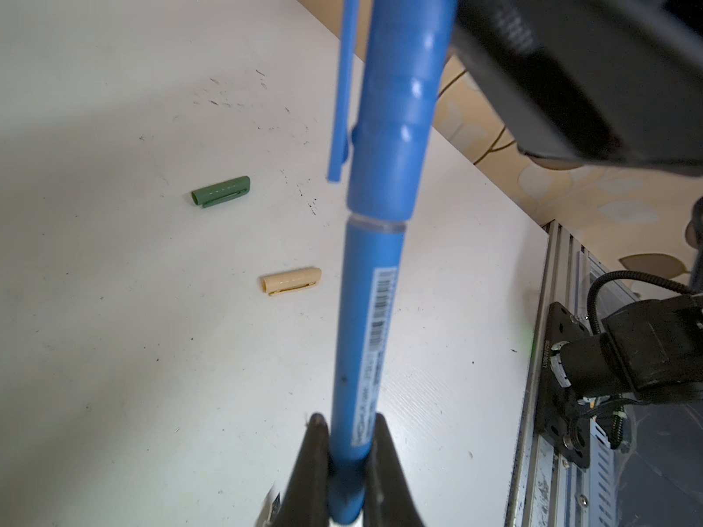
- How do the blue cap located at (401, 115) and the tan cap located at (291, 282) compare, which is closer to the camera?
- The blue cap
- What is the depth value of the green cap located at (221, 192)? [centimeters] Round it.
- Roughly 28 cm
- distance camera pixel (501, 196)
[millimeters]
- Roughly 532 mm
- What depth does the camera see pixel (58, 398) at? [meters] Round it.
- Roughly 0.18 m
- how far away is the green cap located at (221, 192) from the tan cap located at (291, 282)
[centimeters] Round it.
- Roughly 11 cm
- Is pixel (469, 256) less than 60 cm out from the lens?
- Yes
